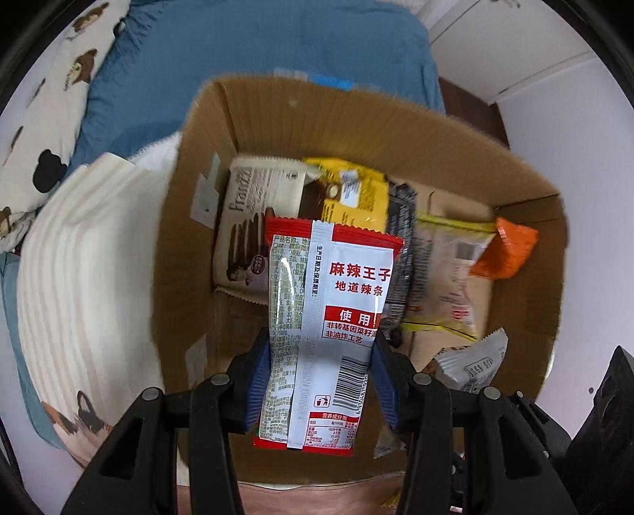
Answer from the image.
**Between the surface at <483, 144> and the surface at <416, 283>, which is further from where the shot was taken?**
The surface at <416, 283>, it's more distant.

**Tell me the distance from the viewpoint to the surface at <370, 105>.**
Estimated at 125 millimeters.

**Estimate the camera's range to the surface at <458, 401>.**
About 65 millimeters.

**Compute the depth of the surface at <231, 220> in camera coordinates.**
175 millimeters.

**Which one is closer to the lens, the surface at <329, 239> or the surface at <408, 342>, in this image?**
That's the surface at <329, 239>.

**The surface at <458, 401> and the surface at <416, 283>: distance?**
I get 144 millimeters.

**how far apart the surface at <483, 144> and the surface at <408, 342>**
Estimated: 200 millimeters.

